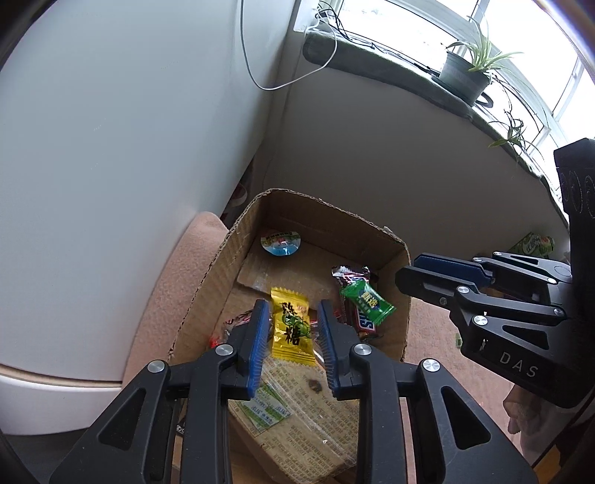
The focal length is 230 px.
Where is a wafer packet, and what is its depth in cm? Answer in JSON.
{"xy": [298, 417], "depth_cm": 12.3}
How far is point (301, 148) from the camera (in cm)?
59.5
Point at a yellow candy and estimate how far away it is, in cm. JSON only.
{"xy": [290, 324], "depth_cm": 11.5}
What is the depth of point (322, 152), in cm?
59.0
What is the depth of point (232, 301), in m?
0.216
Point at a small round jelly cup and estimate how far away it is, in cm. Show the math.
Pixel: (281, 242)
Endpoints: (261, 245), (300, 243)
Size in pixels = √((300 - 261)² + (245 - 243)²) = 39 px
Physical size ≈ 4.0 cm
Distance = focal length × physical size / size in pixels = 230 × 4.0 / 39 = 23.6 cm
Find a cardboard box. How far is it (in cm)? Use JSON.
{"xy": [391, 242], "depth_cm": 22.9}
